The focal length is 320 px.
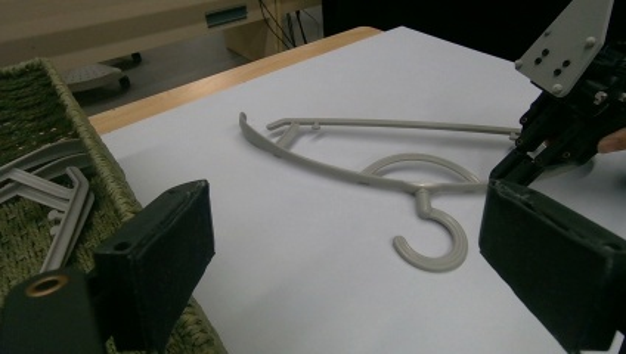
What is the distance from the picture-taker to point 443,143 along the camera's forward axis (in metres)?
0.39

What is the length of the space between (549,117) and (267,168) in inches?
10.83

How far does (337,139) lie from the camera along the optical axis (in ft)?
1.28

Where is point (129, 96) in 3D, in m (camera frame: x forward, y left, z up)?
(1.624, 0.941, 0.409)

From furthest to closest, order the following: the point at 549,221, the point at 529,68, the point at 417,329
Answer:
the point at 529,68 > the point at 417,329 > the point at 549,221

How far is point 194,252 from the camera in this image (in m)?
0.09

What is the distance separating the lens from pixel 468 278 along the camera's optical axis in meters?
0.25

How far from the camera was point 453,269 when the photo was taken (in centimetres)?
25.9

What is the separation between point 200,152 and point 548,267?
352 mm

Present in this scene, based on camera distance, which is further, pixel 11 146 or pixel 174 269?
pixel 11 146

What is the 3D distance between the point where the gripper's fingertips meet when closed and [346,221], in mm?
186

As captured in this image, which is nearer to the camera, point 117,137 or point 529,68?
point 529,68

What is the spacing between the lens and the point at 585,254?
6.2 cm

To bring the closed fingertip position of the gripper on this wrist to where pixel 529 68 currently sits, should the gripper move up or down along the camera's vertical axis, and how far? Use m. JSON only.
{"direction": "up", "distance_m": 0.095}

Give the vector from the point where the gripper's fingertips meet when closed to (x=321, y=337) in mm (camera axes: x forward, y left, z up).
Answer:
(107, 4, -104)

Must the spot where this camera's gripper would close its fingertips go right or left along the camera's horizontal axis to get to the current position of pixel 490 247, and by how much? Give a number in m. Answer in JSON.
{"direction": "right", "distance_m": 0.041}

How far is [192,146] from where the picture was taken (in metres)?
0.38

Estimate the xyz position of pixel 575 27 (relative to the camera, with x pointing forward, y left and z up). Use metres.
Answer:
(0.232, -0.191, 0.109)

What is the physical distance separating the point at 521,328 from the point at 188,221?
0.25m

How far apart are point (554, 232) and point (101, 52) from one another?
4.973 feet

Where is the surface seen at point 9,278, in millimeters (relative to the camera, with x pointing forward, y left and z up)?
(246, 235, -78)

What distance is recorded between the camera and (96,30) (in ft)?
3.84

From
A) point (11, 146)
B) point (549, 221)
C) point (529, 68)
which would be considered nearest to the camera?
point (549, 221)

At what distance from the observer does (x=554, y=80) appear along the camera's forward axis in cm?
24.2

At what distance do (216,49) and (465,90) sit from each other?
193.9 centimetres

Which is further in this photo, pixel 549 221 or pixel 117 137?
pixel 117 137

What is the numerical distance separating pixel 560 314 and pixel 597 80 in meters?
0.25
